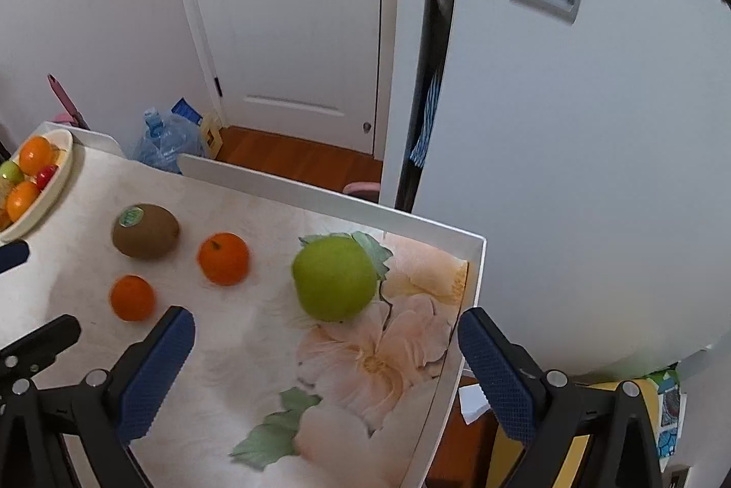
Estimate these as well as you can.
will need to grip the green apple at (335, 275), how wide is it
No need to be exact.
5cm
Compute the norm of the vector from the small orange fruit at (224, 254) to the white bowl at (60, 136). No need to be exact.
38cm
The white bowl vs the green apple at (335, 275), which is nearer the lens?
The green apple
